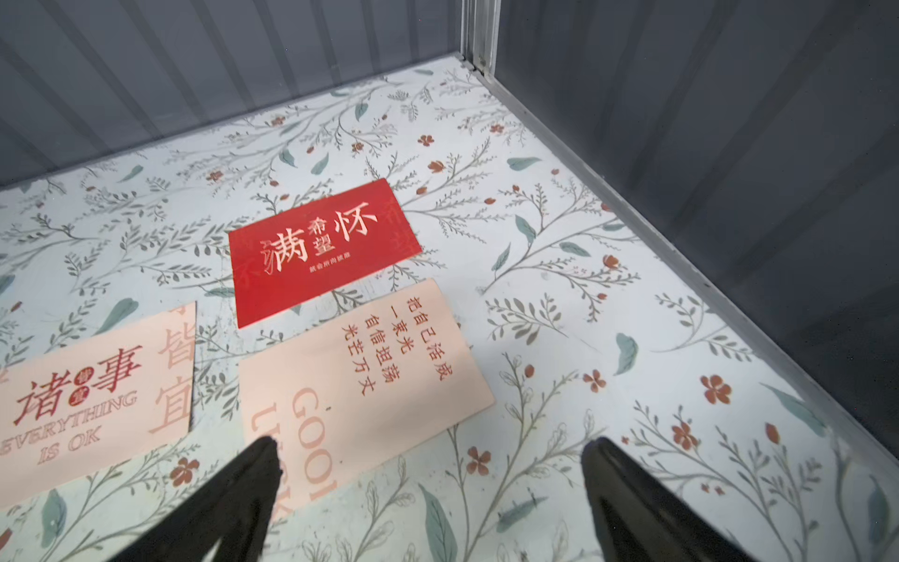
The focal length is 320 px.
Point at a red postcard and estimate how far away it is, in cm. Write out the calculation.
Location: (332, 240)
Opposite edges: (234, 281), (401, 210)
Size in pixels = √((401 - 234)² + (281 - 210)²) = 181 px
Actual size ≈ 14.2 cm
Distance = focal length × actual size / size in pixels = 320 × 14.2 / 181 = 25.1 cm
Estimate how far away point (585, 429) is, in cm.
18.0
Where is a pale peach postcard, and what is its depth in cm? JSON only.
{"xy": [95, 403], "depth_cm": 20.1}
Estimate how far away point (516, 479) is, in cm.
16.9
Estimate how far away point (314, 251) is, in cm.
25.7
